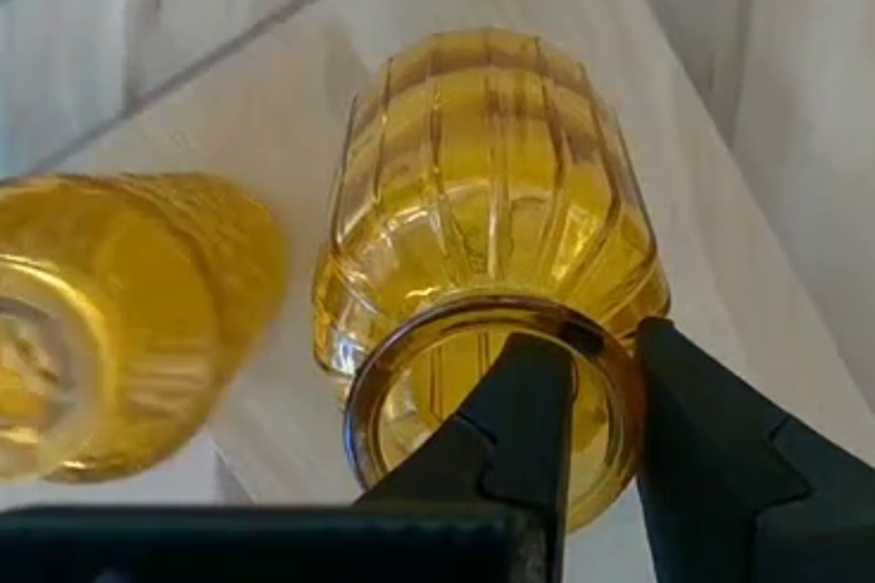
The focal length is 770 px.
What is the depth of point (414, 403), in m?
0.100
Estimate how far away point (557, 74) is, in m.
0.145
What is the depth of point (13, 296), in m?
0.148
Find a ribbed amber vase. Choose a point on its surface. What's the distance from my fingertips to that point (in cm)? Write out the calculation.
Where the fingertips would meet: at (609, 355), depth: about 11.0 cm
Ribbed amber vase: at (483, 251), depth: about 10.2 cm
Forward = object depth - fingertip depth = 10.2 - 11.0 = -0.8 cm
Right of the fingertips: about -1.7 cm
Down from the fingertips: about -1.5 cm
Distance = sqrt(forward^2 + right^2 + down^2) = sqrt((-0.8)^2 + (-1.7)^2 + (-1.5)^2) = 2.4 cm
